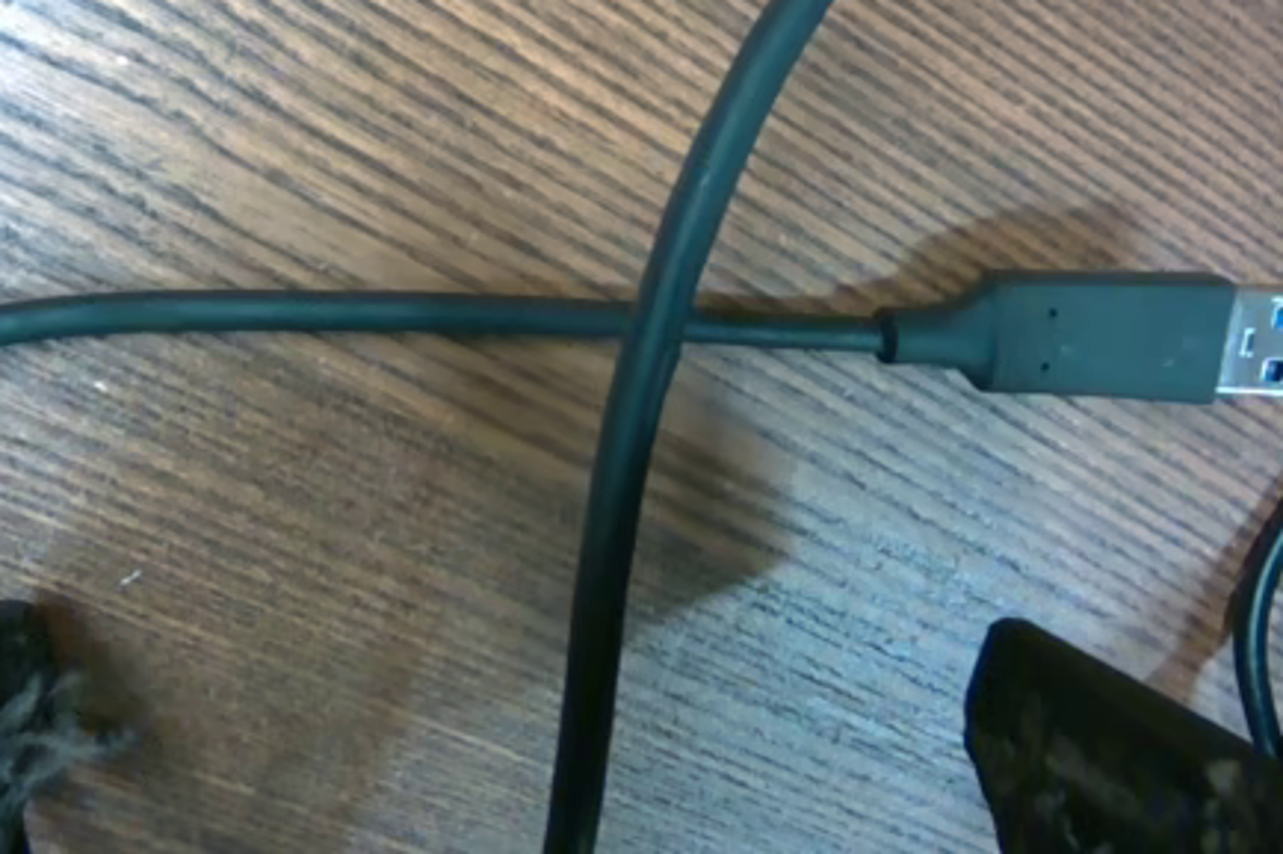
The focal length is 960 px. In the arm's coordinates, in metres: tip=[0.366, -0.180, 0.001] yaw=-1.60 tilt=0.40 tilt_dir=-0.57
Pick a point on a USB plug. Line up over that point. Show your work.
USB plug: at (1181, 338)
Where the gripper would land: (489, 609)
Error right in the image ≈ 0.076 m
Error up in the image ≈ 0.031 m
Image right, in the arm's axes = (cos(yaw), sin(yaw)) = (cos(-1.60), sin(-1.60)) = (-0.029, -1.000)
Image up, in the arm's axes = (-sin(yaw), cos(yaw)) = (1.000, -0.029)
Move = error right · image right + error up · image up = 0.076 · (-0.029, -1.000) + 0.031 · (1.000, -0.029) = (0.029, -0.077) m
Target = tip + move = (0.366, -0.180) + (0.029, -0.077) = (0.395, -0.257) m
Distance to move = √(0.029² + (-0.077)²) = 0.082 m
Lined up before moving (within 0.02 m)? 0.082 ≥ 0.02, so no
